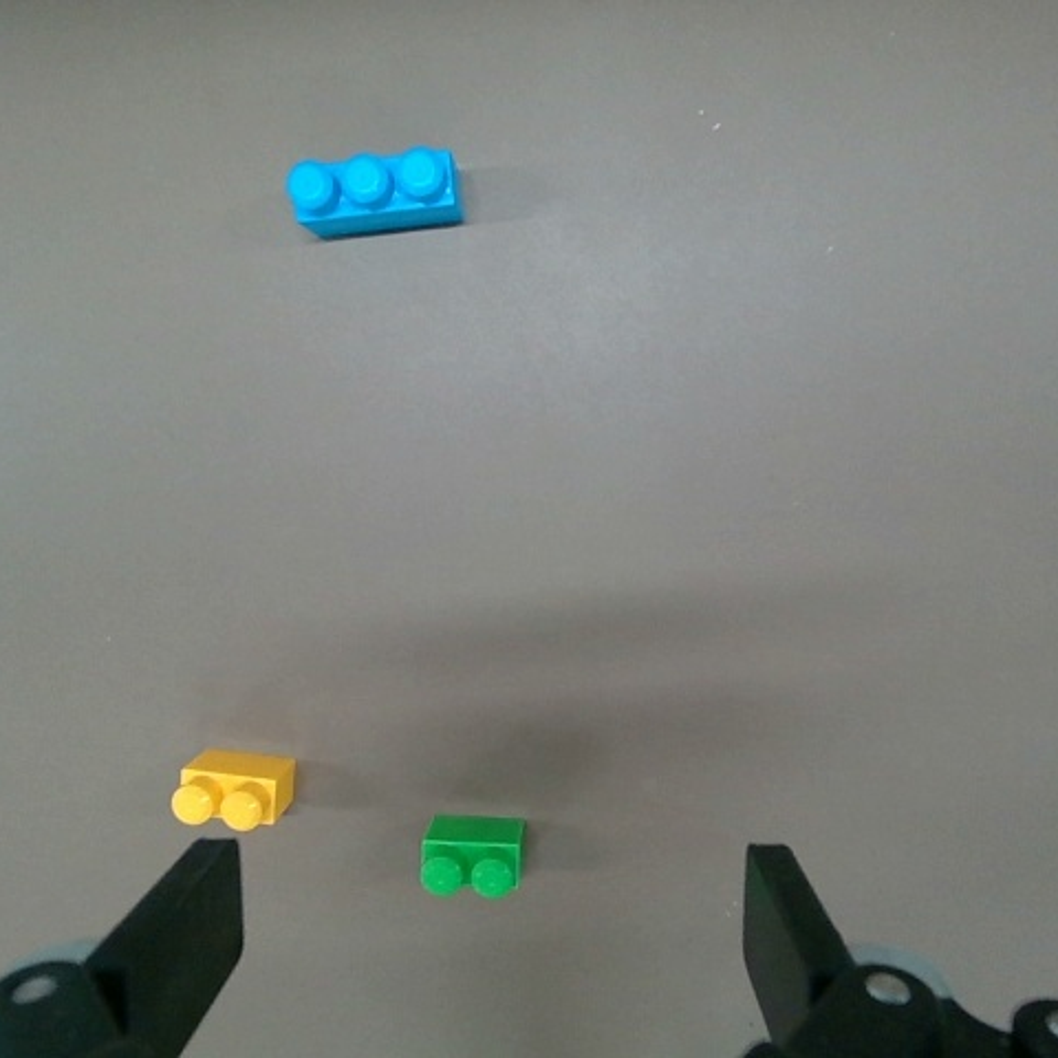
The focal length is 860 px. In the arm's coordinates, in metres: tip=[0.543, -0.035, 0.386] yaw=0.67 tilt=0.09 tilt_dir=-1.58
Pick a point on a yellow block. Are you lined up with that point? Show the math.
Yellow block: at (241, 785)
Going straight down, the gripper lands at: (569, 539)
Offset right in the picture: about -0.209 m
Offset up in the picture: about -0.148 m
Picture right, in the arm's axes = (cos(yaw), sin(yaw)) = (cos(0.67), sin(0.67)) = (0.784, 0.621)
Picture up, in the arm's axes = (-sin(yaw), cos(yaw)) = (-0.621, 0.784)
Move = offset right * picture right + offset up * picture up = -0.209 * (0.784, 0.621) + (-0.148) * (-0.621, 0.784) = (-0.072, -0.246) m
Goal = tip + move = (0.543, -0.035) + (-0.072, -0.246) = (0.471, -0.281) m
Length of the move = sqrt((-0.072)^2 + (-0.246)^2) = 0.256 m
Lined up (within 0.02 m)? 0.256 >= 0.02, so no
